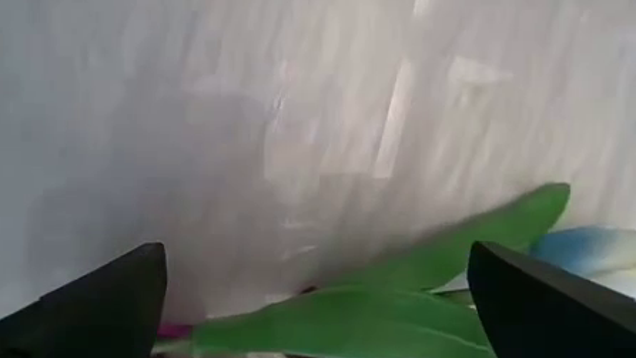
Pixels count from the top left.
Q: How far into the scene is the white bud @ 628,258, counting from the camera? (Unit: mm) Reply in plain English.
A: The white bud @ 628,258 lies at roughly 127 mm from the camera.
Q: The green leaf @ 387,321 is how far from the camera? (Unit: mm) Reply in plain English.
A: The range from the camera to the green leaf @ 387,321 is 112 mm.
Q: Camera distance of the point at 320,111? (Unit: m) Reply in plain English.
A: From the viewpoint of this photo, the point at 320,111 is 0.128 m away.
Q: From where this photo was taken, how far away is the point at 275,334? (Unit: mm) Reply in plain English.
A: In this image, the depth of the point at 275,334 is roughly 109 mm.
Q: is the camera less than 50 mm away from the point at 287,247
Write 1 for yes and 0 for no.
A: 0
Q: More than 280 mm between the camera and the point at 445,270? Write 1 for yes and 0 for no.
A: 0
